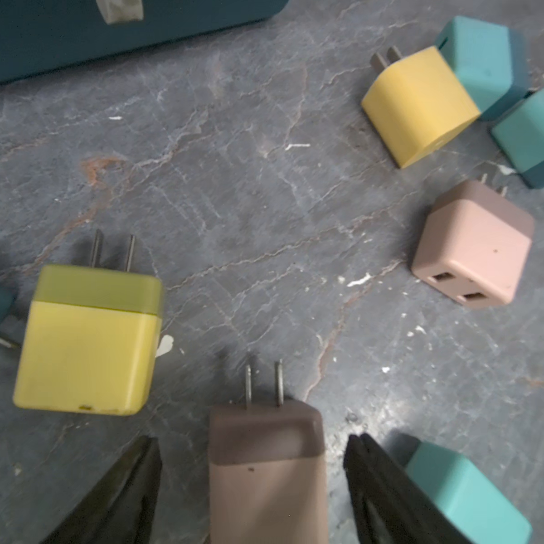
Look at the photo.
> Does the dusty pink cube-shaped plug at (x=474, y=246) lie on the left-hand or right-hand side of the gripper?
right
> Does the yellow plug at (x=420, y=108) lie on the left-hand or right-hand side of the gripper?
right
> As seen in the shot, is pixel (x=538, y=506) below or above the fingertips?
below
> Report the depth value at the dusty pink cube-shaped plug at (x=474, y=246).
139 mm
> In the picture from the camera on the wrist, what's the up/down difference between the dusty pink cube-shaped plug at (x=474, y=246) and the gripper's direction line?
37 mm up
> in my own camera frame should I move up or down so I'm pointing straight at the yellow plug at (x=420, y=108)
up
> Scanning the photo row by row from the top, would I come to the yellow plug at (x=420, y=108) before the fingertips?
yes
